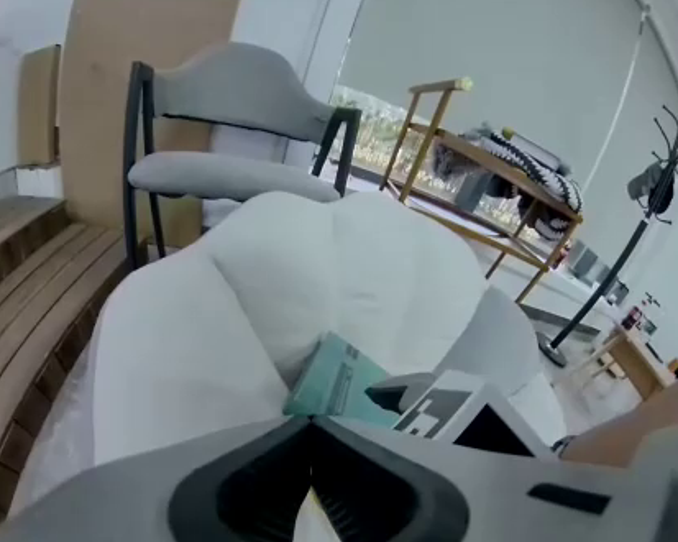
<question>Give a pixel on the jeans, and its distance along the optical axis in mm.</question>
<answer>Not in this picture.</answer>
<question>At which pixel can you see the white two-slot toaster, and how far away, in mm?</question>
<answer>Not in view.</answer>
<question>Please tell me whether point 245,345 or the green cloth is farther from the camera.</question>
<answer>Green cloth not found.</answer>
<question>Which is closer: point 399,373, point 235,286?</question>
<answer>Point 235,286.</answer>
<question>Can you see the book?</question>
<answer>Yes.</answer>
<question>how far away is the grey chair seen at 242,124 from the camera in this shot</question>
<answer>698 millimetres.</answer>
